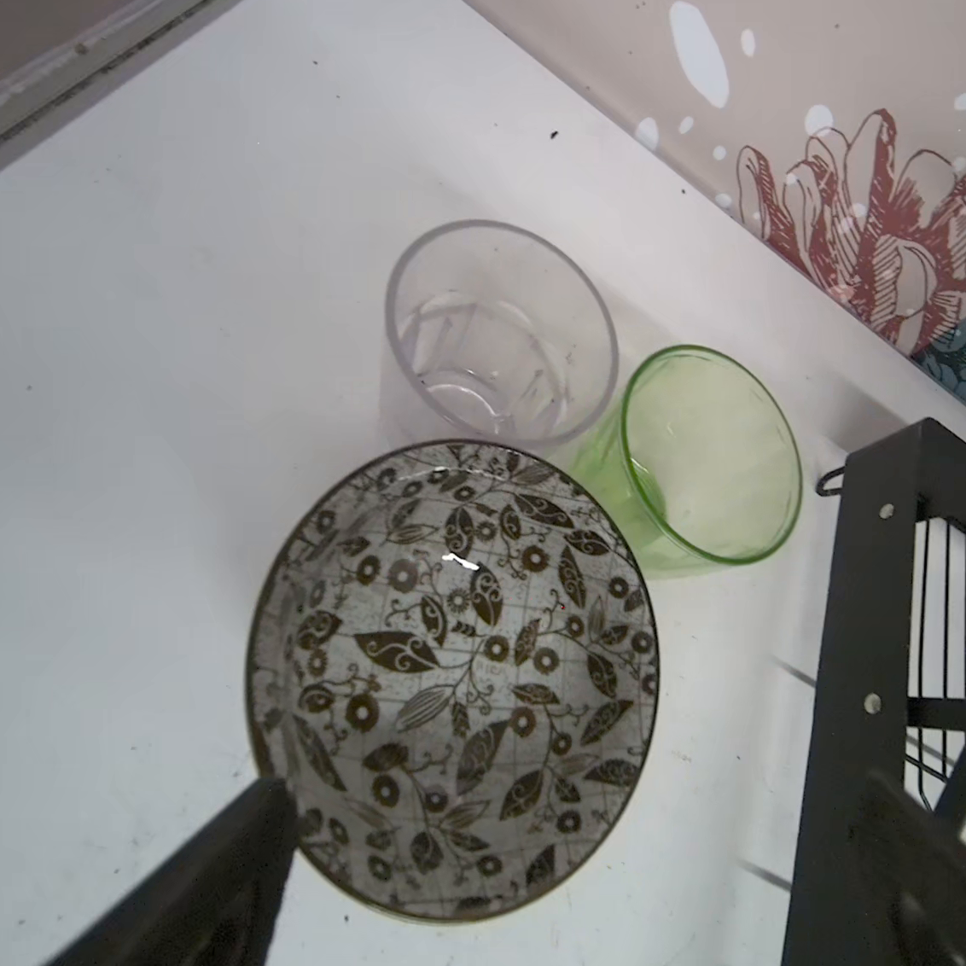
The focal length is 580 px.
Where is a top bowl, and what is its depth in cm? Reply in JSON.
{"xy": [453, 681], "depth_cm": 20.0}
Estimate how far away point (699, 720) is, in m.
0.279
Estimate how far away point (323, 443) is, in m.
0.249
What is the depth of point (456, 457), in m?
0.176
